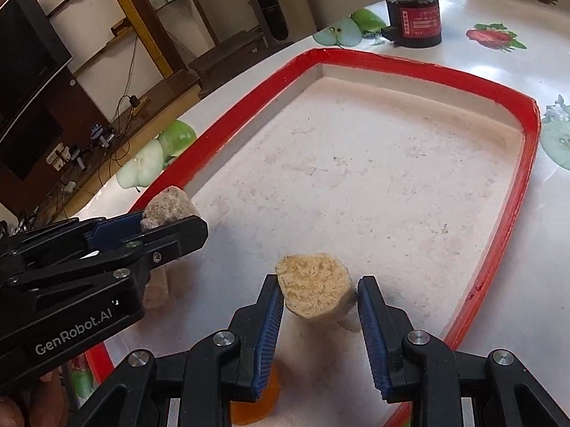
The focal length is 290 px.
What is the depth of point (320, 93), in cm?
24.4
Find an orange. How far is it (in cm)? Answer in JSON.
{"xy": [241, 412], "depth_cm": 9.4}
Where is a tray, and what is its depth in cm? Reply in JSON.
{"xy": [362, 157], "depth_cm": 18.7}
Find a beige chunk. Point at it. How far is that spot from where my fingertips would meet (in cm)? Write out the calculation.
Where the fingertips would meet: at (320, 289), depth ≈ 12.9 cm
Beige chunk: at (314, 283), depth ≈ 11.0 cm
Forward = object depth − fingertip depth = 11.0 − 12.9 = -1.9 cm
Right of the fingertips ≈ -0.2 cm
Down from the fingertips ≈ -0.8 cm
Total distance = √(forward² + right² + down²) = √((-1.9)² + (-0.2)² + (-0.8)²) = 2.1 cm
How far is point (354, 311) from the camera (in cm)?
12.8
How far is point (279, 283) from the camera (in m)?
0.11
